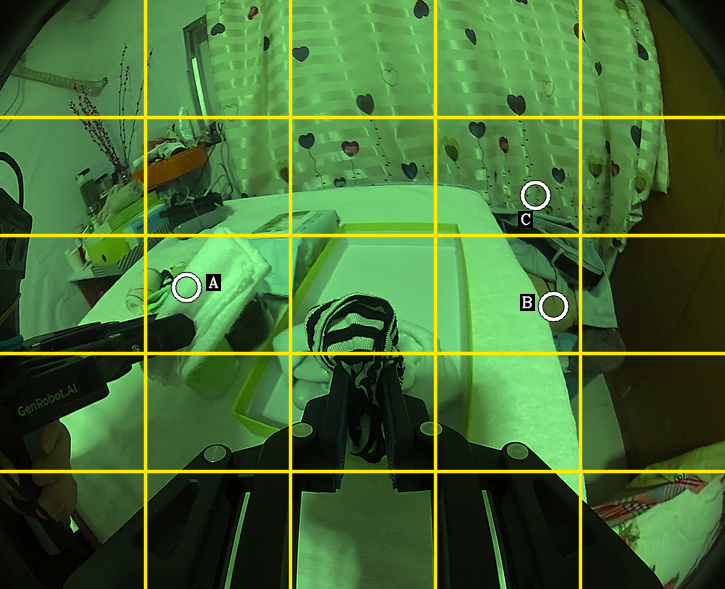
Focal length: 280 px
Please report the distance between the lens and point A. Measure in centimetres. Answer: 13.6 cm.
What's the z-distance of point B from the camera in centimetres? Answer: 51.9 cm.
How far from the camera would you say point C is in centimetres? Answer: 71.9 cm.
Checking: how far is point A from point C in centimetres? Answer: 91.4 cm.
